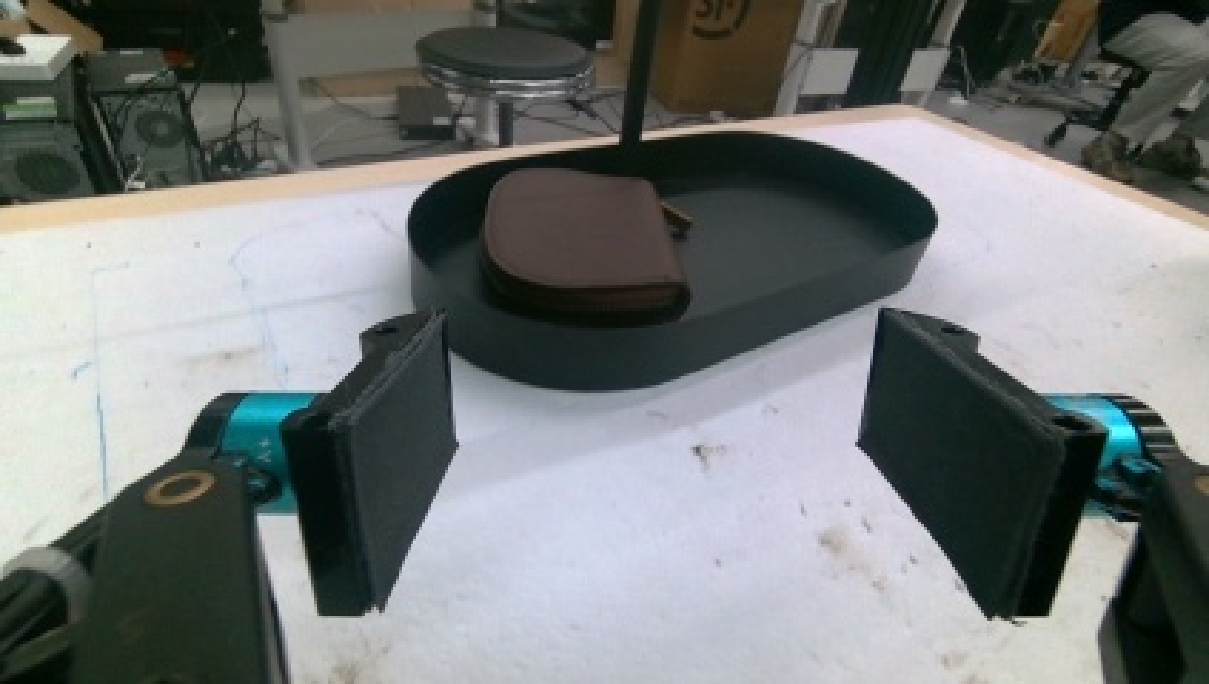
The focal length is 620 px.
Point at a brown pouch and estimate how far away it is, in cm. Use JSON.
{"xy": [580, 260], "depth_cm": 25.6}
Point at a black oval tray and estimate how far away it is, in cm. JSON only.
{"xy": [802, 246], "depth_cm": 35.5}
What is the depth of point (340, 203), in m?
0.334
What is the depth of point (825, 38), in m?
2.298
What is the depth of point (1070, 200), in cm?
47.3
